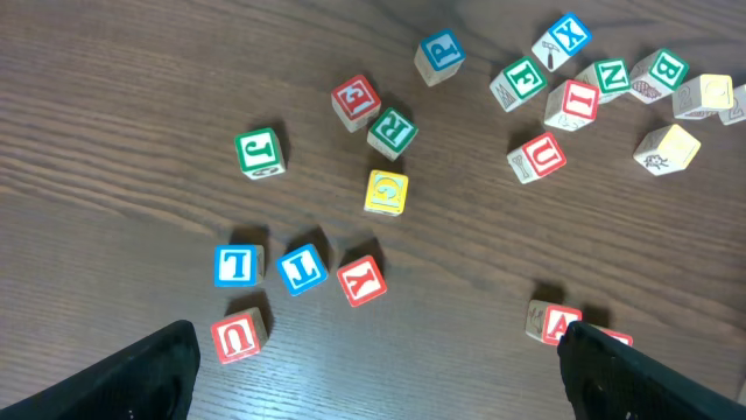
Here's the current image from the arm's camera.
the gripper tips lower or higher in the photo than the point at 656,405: Higher
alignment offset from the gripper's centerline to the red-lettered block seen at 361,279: Left by 1.0 centimetres and down by 10.1 centimetres
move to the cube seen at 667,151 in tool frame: Right by 24.6 centimetres, down by 2.2 centimetres and forward by 23.5 centimetres
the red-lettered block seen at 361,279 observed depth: 28.6 centimetres
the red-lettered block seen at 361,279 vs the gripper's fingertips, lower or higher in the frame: Higher
